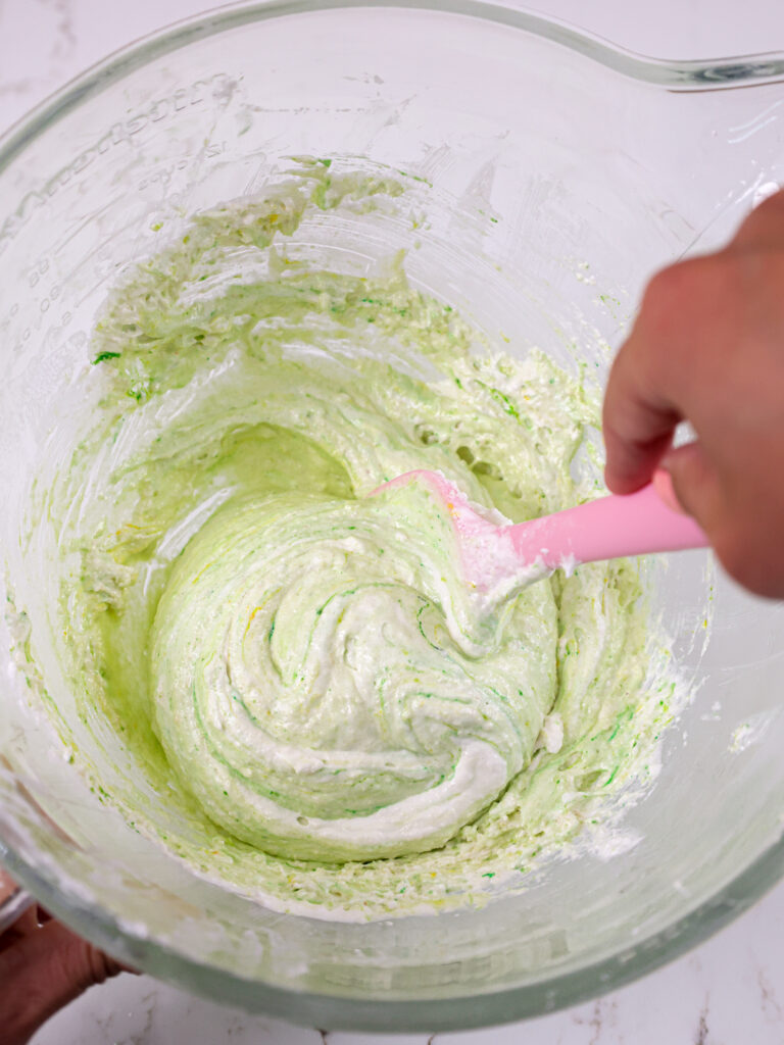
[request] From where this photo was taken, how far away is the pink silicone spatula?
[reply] 364 mm
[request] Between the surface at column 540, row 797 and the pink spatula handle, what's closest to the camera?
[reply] the pink spatula handle
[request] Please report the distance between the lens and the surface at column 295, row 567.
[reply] 442 mm
